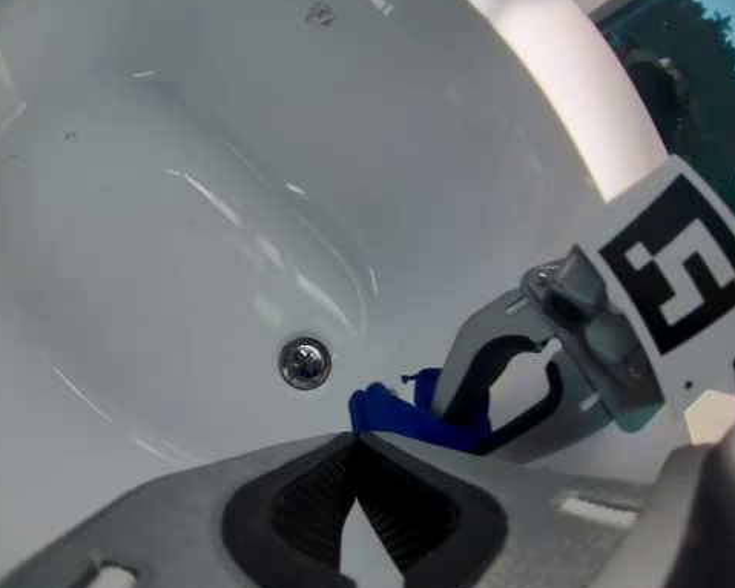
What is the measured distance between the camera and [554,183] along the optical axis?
21.3 cm

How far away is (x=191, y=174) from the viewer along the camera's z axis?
0.26 meters

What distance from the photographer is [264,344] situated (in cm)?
25.9

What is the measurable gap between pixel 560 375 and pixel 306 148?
356 millimetres

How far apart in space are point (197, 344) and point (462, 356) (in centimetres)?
26.9

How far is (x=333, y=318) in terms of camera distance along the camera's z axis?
308 mm

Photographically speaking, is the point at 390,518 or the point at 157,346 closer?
the point at 390,518

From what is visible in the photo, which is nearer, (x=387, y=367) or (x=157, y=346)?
(x=157, y=346)

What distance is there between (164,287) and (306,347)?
0.19 metres

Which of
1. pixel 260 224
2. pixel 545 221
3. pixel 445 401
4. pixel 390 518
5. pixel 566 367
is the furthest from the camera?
pixel 260 224

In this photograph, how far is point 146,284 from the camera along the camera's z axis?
208mm

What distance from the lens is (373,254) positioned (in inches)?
12.64

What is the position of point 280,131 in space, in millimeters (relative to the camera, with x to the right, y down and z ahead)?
(-117, -229, 281)

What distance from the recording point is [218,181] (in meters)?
0.28

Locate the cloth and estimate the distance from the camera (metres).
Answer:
(396,415), 0.137 metres

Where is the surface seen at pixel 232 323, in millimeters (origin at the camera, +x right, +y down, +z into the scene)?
(-160, 32, 248)

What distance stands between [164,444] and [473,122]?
1.608ft

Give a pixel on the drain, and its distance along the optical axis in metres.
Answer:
(304, 363), 0.275 metres

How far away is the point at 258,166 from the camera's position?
0.974 feet
